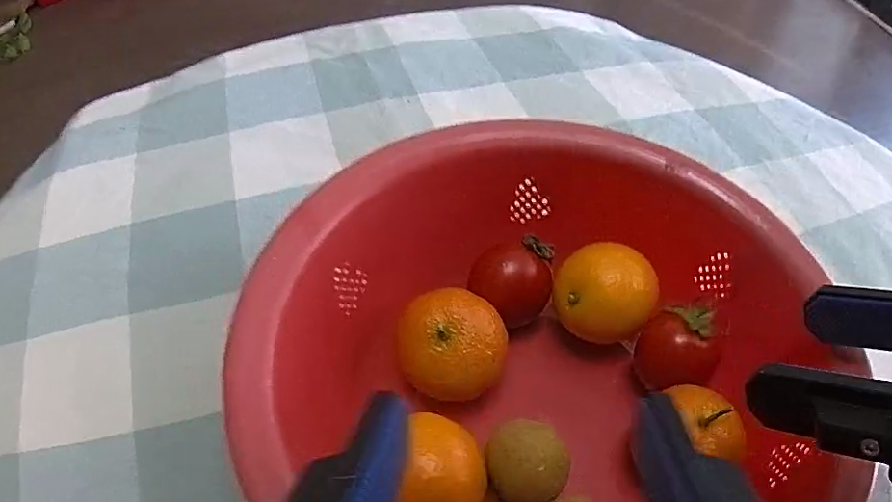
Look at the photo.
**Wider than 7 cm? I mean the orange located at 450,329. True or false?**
false

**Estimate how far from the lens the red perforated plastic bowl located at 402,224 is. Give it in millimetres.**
I'd estimate 211 mm.

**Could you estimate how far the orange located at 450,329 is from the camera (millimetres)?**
Depth: 196 mm.

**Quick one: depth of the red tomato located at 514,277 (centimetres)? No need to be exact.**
Roughly 22 cm from the viewpoint.

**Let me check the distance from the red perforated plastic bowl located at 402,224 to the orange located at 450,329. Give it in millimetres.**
Looks like 43 mm.

